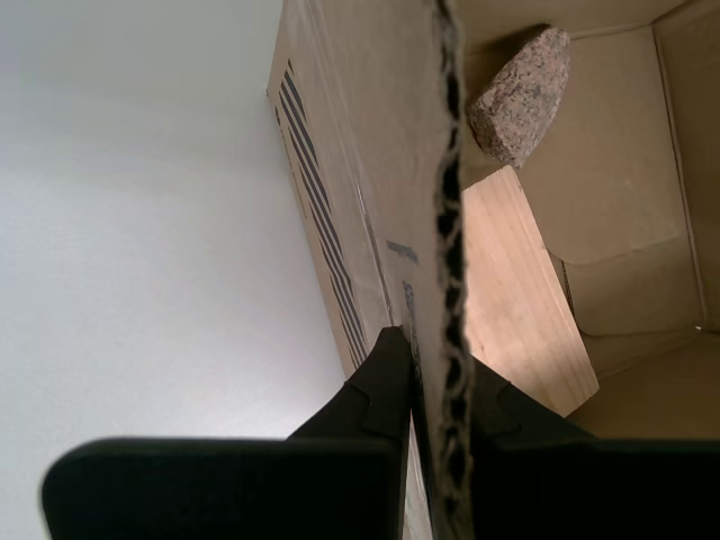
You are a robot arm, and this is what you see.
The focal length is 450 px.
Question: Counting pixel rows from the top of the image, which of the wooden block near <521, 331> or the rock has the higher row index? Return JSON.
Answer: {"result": "the wooden block"}

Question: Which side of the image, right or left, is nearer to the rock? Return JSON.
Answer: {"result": "right"}

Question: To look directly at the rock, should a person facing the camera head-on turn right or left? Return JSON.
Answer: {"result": "left"}

